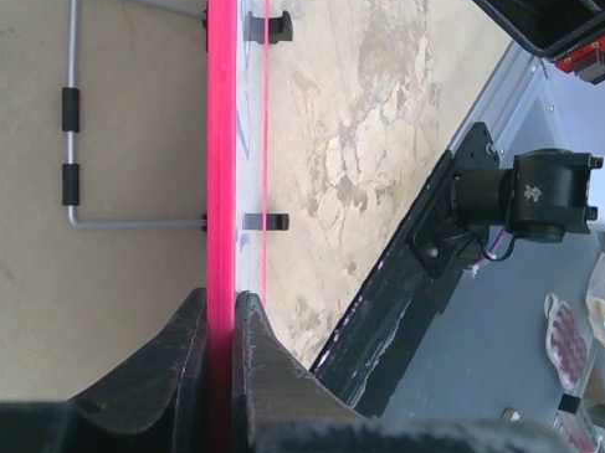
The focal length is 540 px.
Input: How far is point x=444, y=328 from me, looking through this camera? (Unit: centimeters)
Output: 63.2 centimeters.
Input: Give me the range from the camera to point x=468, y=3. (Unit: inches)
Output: 25.4 inches.
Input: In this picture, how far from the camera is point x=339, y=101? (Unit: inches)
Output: 19.5 inches.
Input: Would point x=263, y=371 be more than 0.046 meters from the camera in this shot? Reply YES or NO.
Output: YES.
